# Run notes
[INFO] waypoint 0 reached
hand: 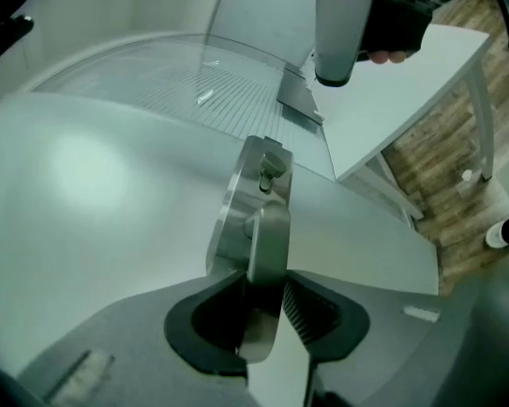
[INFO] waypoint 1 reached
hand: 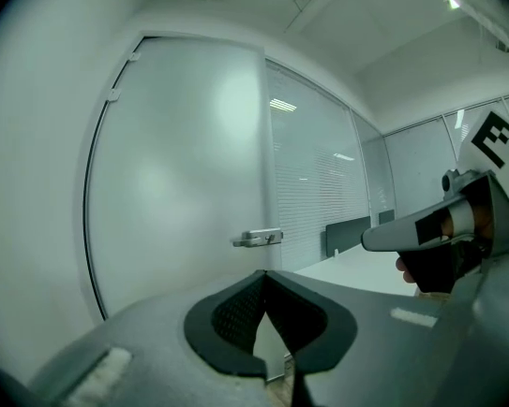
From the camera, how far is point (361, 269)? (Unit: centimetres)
62.2
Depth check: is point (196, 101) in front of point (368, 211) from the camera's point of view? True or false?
True
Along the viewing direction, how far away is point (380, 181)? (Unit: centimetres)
141.4
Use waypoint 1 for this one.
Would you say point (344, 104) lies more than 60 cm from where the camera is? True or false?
True
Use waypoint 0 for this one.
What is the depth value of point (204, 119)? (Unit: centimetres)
34.8
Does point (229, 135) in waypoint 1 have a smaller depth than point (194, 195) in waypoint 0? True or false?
False
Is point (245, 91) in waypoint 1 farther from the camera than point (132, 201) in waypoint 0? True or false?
True
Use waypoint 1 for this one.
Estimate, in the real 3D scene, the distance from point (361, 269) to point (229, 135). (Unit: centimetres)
100.4
